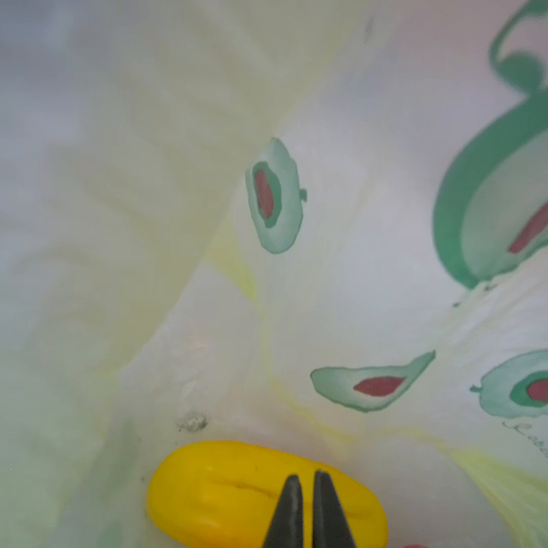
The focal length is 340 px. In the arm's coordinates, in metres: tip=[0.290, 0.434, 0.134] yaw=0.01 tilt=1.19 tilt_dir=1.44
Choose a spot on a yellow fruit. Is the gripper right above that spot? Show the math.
Yellow fruit: at (216, 483)
Going straight down, the gripper lands at: (243, 533)
Offset right in the image ≈ -0.014 m
Offset up in the image ≈ 0.018 m
Image right, in the arm's axes = (cos(yaw), sin(yaw)) = (cos(0.01), sin(0.01)) = (1.000, 0.010)
Image up, in the arm's axes = (-sin(yaw), cos(yaw)) = (-0.010, 1.000)
Move = offset right × image right + offset up × image up = -0.014 × (1.000, 0.010) + 0.018 × (-0.010, 1.000) = (-0.014, 0.018) m
Goal = tip + move = (0.290, 0.434) + (-0.014, 0.018) = (0.276, 0.452) m
Distance to move = √((-0.014)² + 0.018²) = 0.023 m
Lined up (within 0.02 m)? 0.023 ≥ 0.02, so no
